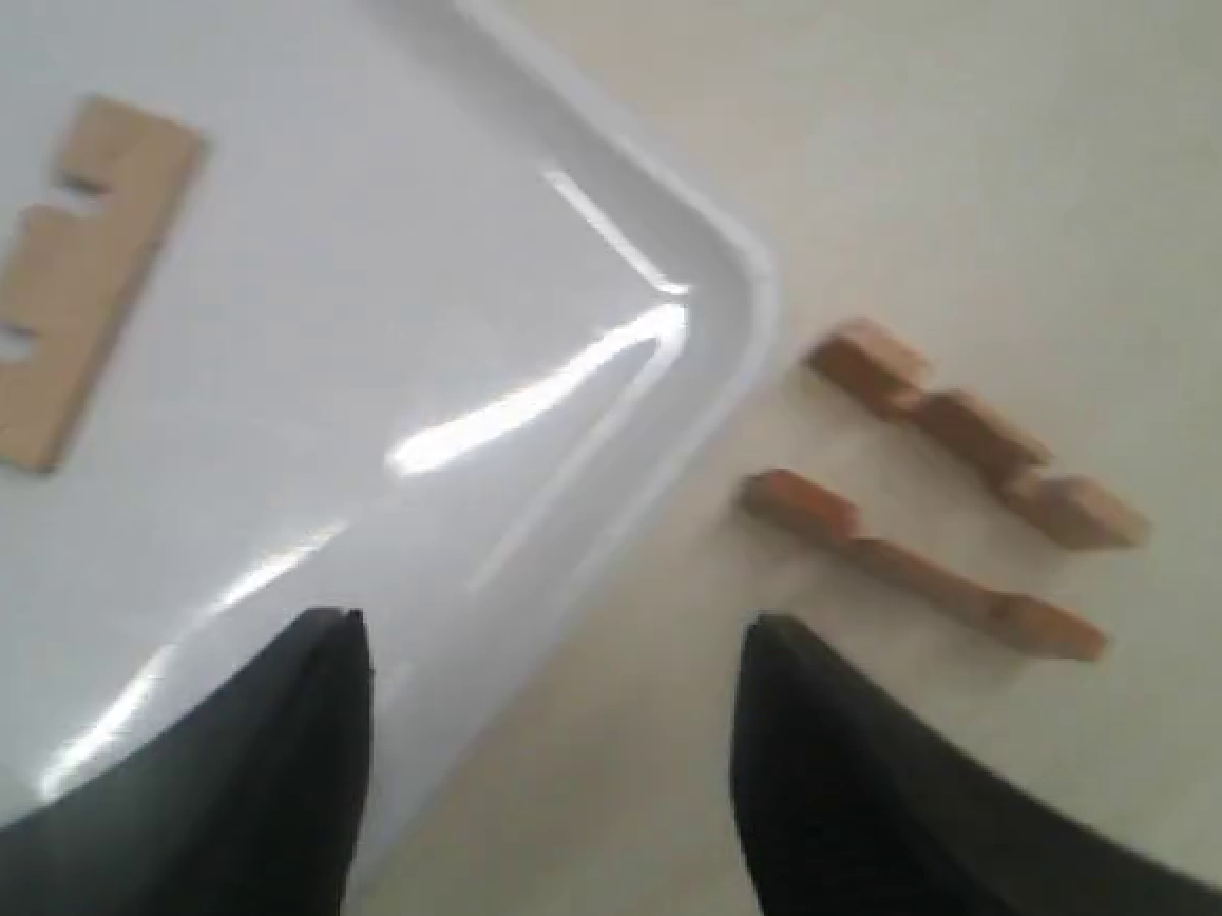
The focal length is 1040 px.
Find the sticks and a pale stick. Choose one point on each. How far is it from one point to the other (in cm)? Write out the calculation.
Sticks: pixel (923, 566), depth ~ 22.4 cm
Pale stick: pixel (74, 277), depth ~ 21.4 cm
Offset across the image ~ 18.7 cm
Depth offset = 22.4 - 21.4 = 1.0 cm
Distance = sqrt(offset across the image**2 + depth offset**2) = sqrt(18.7**2 + 1.0**2) = 18.7 cm
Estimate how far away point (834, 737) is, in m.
0.088
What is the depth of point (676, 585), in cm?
22.1
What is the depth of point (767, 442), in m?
0.228
